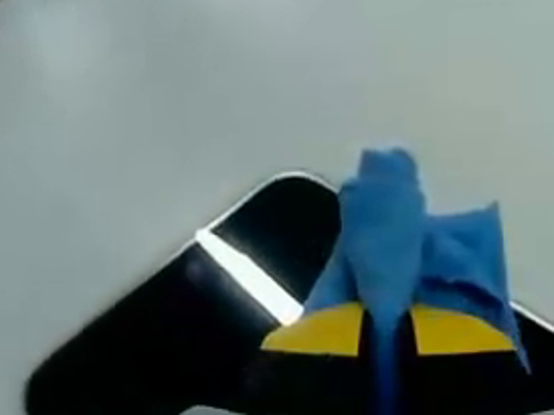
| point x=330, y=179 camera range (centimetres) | 18 |
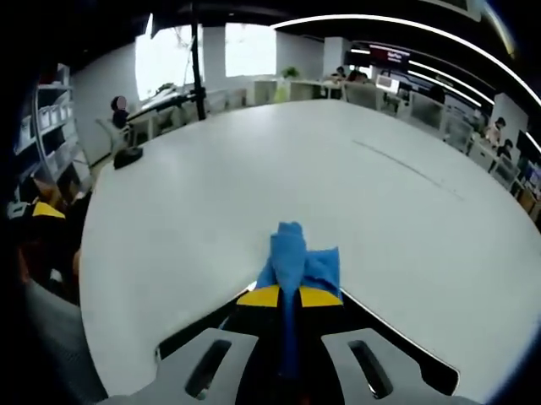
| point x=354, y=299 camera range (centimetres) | 12 |
